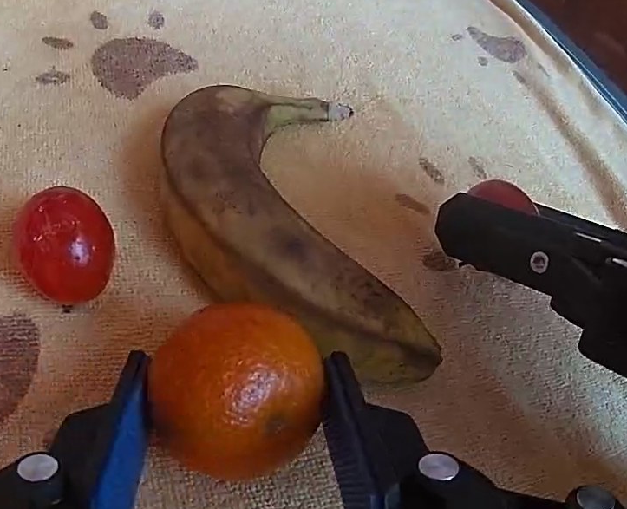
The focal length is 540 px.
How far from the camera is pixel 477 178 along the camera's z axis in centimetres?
21.6

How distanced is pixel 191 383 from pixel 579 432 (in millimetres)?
131

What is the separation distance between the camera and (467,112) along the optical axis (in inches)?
9.75

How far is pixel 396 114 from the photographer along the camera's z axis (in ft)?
0.741

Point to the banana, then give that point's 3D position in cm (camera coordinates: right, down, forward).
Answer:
(275, 231), at (-0.9, -0.6, 13.3)

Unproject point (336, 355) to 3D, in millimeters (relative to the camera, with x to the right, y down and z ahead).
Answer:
(5, 22, 118)

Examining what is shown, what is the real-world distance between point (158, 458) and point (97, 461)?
39 millimetres

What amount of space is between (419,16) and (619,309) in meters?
0.263

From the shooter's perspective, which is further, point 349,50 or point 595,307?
point 349,50

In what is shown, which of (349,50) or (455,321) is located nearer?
(455,321)

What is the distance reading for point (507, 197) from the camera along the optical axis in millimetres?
156

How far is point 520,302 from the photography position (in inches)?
7.16

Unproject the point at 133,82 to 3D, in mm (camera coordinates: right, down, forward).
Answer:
(-68, -66, 189)

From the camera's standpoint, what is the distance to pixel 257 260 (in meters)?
0.128

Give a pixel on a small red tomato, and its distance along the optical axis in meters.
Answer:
(64, 245), 0.115 meters

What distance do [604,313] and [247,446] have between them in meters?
0.073

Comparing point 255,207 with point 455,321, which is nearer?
point 255,207

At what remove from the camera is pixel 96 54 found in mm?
193

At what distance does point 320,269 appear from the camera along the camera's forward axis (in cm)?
13.1
